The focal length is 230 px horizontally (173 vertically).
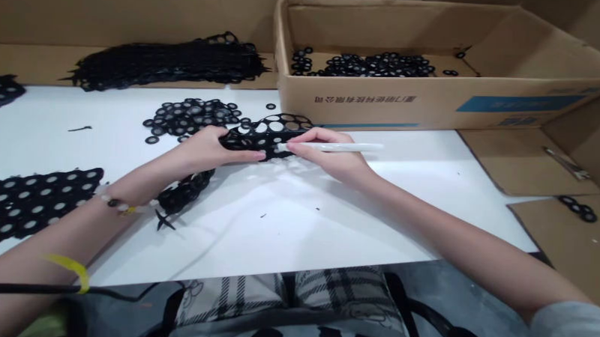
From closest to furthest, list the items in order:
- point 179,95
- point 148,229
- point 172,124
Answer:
point 148,229 → point 172,124 → point 179,95

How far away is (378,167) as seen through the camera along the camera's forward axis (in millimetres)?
378

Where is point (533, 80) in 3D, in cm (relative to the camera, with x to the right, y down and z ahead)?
(30.9, -15.2, 28.1)

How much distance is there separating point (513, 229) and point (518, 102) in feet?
0.79

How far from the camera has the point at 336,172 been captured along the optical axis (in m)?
0.28

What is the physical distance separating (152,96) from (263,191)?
1.027 ft

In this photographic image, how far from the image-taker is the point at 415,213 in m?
0.28

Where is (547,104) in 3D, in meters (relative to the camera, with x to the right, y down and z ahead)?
(0.382, -0.129, 0.337)

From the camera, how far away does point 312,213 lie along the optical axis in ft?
1.08

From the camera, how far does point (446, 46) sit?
0.49m

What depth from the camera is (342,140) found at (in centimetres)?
29.1

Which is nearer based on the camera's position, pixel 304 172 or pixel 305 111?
pixel 305 111

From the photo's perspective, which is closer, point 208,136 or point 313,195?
point 208,136

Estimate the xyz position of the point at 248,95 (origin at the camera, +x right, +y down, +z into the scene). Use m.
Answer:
(-0.102, -0.189, 0.436)

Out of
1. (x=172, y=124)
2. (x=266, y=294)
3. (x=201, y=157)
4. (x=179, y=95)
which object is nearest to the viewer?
(x=201, y=157)

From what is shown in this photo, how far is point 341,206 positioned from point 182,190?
21.3cm

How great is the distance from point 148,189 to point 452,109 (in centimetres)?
42.8

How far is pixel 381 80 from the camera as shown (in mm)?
274

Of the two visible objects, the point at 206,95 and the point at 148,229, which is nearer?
the point at 148,229

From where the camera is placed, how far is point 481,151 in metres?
0.40

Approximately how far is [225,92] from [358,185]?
1.121ft

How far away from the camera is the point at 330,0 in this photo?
0.37 m

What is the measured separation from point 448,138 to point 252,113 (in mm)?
361
